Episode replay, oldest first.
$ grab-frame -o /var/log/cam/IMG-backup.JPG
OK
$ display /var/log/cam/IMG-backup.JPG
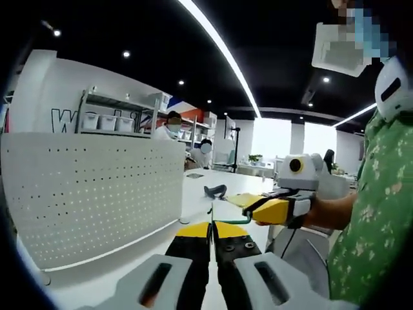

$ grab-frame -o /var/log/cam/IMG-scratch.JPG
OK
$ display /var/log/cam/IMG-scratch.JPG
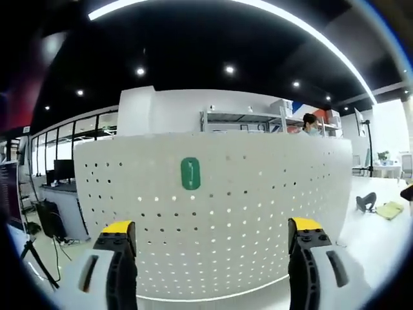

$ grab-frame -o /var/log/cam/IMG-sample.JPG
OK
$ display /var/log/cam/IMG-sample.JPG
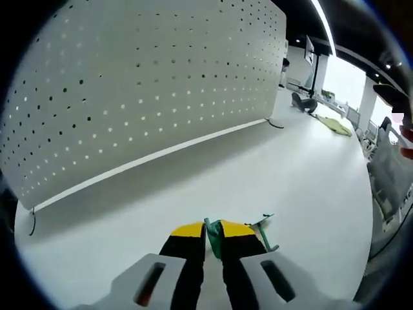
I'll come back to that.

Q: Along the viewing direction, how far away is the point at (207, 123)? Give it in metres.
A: 0.26
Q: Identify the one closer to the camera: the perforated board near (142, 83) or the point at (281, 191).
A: perforated board near (142, 83)
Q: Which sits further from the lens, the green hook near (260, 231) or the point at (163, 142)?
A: point at (163, 142)
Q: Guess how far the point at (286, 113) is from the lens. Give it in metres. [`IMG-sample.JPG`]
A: 0.49
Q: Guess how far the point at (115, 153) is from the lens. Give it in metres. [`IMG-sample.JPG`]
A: 0.17
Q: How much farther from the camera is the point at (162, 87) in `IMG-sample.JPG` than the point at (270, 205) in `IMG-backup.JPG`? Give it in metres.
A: 0.03
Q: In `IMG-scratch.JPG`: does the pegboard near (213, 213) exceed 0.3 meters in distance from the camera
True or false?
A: False
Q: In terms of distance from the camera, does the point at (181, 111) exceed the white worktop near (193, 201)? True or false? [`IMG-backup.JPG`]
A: True
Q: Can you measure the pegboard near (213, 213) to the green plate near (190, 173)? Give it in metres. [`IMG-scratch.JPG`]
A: 0.07
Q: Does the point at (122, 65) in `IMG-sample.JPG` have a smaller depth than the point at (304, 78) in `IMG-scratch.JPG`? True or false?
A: True
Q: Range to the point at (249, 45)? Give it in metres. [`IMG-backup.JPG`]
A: 1.83
